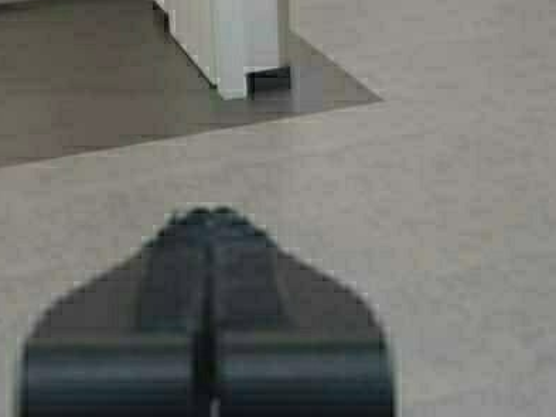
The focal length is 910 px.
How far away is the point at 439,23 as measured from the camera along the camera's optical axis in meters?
3.942

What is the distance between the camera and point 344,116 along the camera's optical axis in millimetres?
3054

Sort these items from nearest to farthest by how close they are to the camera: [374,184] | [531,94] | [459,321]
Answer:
[459,321] → [374,184] → [531,94]

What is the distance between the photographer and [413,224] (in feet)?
7.870

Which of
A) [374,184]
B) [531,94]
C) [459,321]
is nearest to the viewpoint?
[459,321]

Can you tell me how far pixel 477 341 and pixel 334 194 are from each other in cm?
74.7

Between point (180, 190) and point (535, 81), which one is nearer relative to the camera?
point (180, 190)

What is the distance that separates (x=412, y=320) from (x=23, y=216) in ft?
3.732

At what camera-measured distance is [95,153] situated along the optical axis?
2882 mm

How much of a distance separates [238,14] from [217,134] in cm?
46.1

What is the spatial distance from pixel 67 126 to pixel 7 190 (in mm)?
475

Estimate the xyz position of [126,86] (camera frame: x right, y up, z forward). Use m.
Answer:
(-0.564, 0.453, 3.393)

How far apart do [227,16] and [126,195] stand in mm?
846

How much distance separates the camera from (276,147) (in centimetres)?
286.0

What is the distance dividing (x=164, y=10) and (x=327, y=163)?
1.564 metres

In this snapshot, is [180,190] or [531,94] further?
[531,94]

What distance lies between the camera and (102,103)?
3.245 m

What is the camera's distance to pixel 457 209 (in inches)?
96.76

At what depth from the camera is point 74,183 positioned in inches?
106.19

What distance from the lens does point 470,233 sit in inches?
92.07

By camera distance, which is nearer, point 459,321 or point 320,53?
point 459,321

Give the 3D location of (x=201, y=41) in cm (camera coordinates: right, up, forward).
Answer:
(-28.7, 62.5, 341.0)

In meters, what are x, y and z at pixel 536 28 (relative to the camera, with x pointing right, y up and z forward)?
(1.073, 0.748, 3.827)
